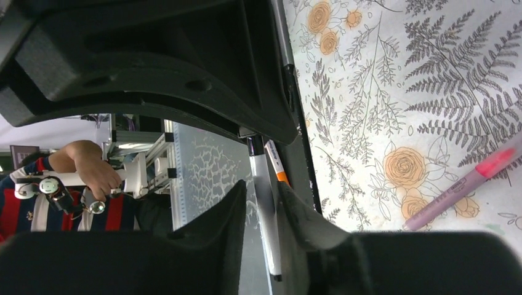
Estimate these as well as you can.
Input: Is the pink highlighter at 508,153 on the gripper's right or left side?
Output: right
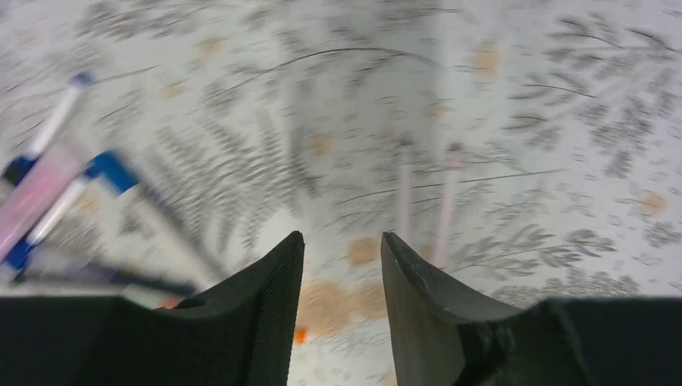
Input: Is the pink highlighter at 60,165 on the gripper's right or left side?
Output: left
